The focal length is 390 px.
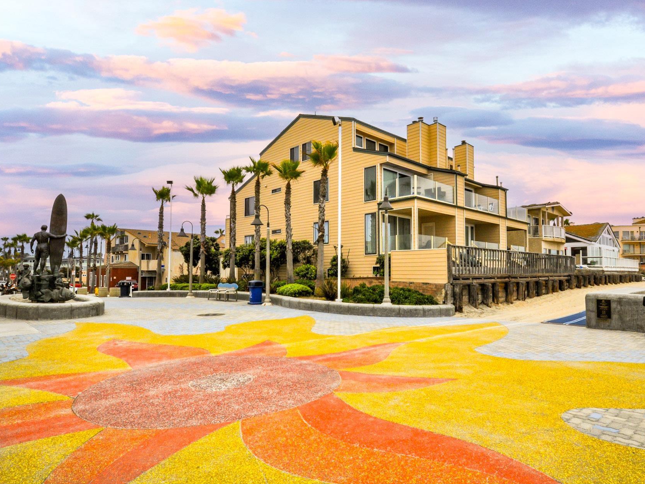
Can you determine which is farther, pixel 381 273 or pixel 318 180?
pixel 318 180

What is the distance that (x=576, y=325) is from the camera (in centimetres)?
1305

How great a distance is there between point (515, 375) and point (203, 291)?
24.1 m

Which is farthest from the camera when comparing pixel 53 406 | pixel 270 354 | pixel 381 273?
pixel 381 273

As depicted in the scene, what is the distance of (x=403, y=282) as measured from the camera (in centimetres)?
2049

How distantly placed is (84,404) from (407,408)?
4.56 metres

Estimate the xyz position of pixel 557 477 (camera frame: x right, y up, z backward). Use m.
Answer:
(2.14, -2.14, -3.41)

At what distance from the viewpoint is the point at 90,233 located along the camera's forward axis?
5868 centimetres

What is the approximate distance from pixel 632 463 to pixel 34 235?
20717mm

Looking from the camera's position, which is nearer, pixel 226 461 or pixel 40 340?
pixel 226 461

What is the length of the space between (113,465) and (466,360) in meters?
6.42

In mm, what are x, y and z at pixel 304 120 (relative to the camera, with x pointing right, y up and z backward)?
(-1374, 9897, -32015)

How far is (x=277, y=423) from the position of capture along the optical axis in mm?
4838

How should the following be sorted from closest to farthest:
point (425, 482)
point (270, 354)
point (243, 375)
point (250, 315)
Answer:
1. point (425, 482)
2. point (243, 375)
3. point (270, 354)
4. point (250, 315)

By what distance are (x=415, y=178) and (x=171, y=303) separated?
15.9 metres

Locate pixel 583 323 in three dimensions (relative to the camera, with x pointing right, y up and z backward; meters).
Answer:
(9.41, -2.95, -13.48)

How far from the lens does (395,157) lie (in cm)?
2616

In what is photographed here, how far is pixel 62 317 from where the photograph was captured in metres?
15.1

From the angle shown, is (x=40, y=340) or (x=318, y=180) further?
(x=318, y=180)

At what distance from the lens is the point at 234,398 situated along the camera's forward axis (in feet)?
19.0

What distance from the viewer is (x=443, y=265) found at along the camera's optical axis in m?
18.6

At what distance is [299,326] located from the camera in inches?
524

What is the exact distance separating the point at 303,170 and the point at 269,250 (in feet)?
38.8
